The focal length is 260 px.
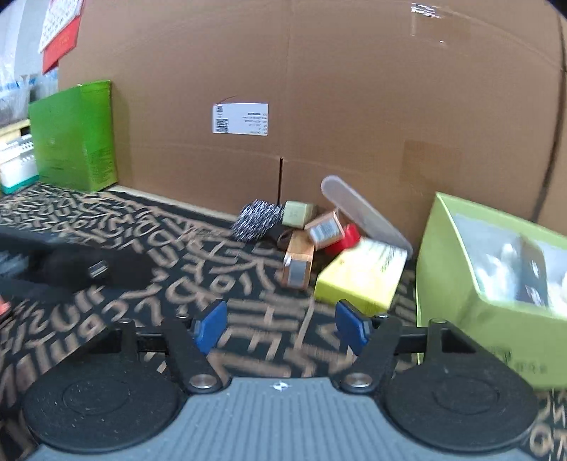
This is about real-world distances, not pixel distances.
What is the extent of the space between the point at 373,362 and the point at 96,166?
517 mm

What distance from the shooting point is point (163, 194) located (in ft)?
1.345

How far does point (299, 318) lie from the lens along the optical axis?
0.208m

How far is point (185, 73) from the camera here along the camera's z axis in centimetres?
29.6

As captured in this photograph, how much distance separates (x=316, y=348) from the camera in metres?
0.182

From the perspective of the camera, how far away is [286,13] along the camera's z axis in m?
0.216

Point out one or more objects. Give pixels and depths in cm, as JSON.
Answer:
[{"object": "open lime-green cardboard box", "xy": [443, 270], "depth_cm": 17.7}, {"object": "big brown cardboard wall", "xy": [319, 89], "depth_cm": 25.2}, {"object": "small olive cube box", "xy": [298, 214], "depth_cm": 26.7}, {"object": "flat yellow carton", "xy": [358, 280], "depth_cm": 22.4}]

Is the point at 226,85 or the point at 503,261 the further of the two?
the point at 226,85

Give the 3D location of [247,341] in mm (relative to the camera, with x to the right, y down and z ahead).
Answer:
(-23, 75, 183)

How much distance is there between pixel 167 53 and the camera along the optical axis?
28.8 cm

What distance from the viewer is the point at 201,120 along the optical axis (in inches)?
12.64

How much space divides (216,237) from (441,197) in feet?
0.846

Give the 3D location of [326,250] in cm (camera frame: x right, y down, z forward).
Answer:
(5.0, 1.1, 26.7)

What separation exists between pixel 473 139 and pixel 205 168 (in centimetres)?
34.6

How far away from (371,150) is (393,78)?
0.087m

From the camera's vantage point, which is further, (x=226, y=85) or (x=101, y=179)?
(x=101, y=179)

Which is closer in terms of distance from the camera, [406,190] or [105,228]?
[406,190]

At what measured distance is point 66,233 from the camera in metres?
0.279
